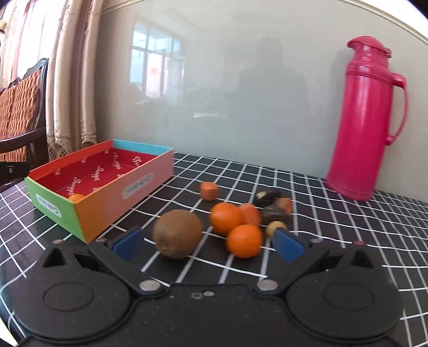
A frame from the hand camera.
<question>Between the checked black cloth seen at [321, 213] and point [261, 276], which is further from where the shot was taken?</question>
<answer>the checked black cloth seen at [321, 213]</answer>
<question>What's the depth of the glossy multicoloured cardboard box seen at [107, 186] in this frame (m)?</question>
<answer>around 0.219 m</answer>
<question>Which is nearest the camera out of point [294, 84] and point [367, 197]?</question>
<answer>point [367, 197]</answer>
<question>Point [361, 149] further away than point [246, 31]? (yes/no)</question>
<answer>no</answer>
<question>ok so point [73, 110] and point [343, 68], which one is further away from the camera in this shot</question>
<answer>point [73, 110]</answer>
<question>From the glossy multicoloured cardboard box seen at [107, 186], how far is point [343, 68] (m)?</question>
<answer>around 0.574 m</answer>
